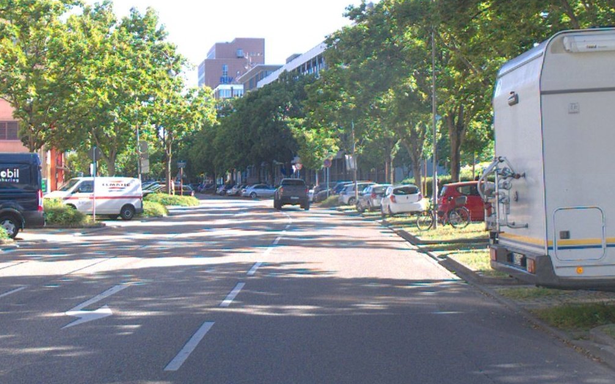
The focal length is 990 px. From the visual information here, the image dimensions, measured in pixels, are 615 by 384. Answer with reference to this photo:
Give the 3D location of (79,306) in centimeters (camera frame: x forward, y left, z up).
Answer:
(1279, 300, -144)

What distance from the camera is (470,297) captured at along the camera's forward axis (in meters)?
14.0

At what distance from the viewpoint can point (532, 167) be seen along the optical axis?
10918 mm

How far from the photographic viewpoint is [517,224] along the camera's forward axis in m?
11.6

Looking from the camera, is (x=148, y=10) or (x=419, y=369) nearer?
(x=419, y=369)

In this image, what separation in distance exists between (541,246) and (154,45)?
4316cm

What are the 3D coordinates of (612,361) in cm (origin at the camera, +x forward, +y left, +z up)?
(894, -268, -142)

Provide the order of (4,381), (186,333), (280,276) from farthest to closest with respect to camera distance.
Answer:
(280,276) > (186,333) > (4,381)

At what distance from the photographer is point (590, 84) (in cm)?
1028

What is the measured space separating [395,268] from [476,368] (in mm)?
10202

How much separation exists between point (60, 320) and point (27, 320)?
0.57 metres

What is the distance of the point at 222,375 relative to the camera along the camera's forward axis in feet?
26.0

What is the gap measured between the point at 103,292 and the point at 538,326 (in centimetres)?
657

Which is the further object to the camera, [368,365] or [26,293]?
[26,293]

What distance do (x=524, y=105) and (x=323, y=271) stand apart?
7473mm

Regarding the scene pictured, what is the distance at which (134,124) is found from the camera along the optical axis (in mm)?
52536

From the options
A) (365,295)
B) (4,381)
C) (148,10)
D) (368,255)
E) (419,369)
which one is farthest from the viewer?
(148,10)

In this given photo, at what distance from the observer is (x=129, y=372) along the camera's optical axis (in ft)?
26.2

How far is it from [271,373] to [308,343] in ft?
5.57

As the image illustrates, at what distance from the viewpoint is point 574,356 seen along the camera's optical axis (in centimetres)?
928

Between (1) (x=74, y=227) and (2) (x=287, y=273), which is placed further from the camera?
(1) (x=74, y=227)

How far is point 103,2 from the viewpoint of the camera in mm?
52791

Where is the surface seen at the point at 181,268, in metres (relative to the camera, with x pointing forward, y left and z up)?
(18.49, 2.38, -1.38)
